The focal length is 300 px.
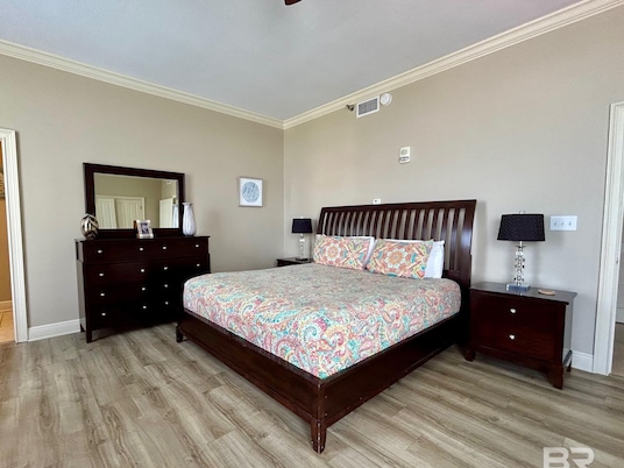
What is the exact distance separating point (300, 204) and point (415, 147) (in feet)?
6.74

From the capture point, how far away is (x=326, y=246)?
396cm

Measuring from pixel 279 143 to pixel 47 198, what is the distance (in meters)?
3.45

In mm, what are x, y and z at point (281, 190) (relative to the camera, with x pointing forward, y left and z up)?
(5385, 573, 760)

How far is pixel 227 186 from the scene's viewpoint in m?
4.60

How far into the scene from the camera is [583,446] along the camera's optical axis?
179 cm

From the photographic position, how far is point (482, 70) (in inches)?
128

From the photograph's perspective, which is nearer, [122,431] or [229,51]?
[122,431]

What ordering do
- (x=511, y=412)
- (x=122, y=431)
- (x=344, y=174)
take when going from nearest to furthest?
1. (x=122, y=431)
2. (x=511, y=412)
3. (x=344, y=174)

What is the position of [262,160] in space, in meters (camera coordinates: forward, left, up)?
(5.07, 0.85, 1.22)

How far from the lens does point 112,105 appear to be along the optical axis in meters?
3.49

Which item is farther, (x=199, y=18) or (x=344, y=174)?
(x=344, y=174)

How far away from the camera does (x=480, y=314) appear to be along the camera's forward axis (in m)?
2.76

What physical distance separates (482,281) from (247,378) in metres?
2.54

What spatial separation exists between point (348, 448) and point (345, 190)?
11.0 feet

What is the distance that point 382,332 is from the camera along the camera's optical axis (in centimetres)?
202

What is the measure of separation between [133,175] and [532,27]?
4.35 meters

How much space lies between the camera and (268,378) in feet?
6.47

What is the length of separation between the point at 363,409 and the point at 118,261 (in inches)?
112

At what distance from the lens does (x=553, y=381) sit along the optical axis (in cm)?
241

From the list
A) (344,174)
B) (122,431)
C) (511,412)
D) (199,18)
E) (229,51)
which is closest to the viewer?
(122,431)

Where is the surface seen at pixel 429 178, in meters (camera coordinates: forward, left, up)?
(3.64, -1.32, 0.62)

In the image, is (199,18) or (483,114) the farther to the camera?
(483,114)
